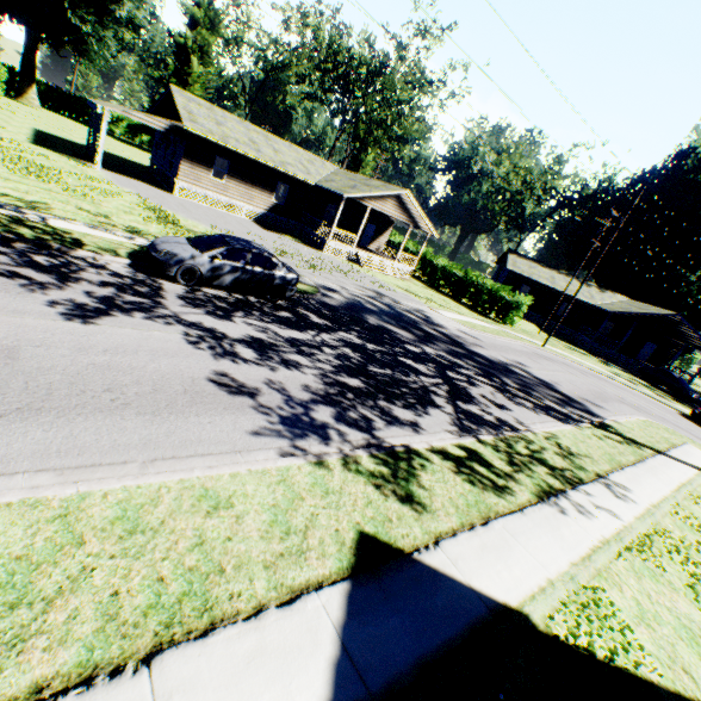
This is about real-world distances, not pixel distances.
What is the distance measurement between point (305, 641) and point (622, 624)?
17.5 ft

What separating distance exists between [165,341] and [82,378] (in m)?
2.20

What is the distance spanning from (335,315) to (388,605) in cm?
1162

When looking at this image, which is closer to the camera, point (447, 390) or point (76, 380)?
point (76, 380)

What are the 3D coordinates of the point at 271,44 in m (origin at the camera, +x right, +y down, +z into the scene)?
(-14.18, -54.37, 67.97)

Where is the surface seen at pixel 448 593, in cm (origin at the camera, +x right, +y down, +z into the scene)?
(130, 321, 506)

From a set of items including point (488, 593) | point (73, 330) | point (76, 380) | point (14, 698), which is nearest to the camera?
point (14, 698)

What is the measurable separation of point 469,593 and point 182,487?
13.4 ft

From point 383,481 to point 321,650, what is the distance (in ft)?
10.1

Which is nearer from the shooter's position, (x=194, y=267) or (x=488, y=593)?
(x=488, y=593)

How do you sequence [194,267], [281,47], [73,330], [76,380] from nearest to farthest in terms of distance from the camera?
[76,380], [73,330], [194,267], [281,47]

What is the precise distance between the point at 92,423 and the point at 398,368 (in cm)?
887

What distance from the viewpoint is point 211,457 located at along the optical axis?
5706mm

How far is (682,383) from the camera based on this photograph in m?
34.4

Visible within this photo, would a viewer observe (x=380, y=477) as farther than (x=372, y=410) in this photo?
No

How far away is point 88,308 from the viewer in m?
8.18

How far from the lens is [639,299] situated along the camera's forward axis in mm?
53761

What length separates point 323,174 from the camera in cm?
3331

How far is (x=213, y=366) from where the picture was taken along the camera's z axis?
317 inches

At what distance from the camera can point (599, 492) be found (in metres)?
9.74

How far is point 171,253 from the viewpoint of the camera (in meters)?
11.1

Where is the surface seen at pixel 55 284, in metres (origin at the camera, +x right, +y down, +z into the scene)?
(-6.72, -1.50, 8.55)

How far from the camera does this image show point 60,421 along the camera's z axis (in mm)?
5169
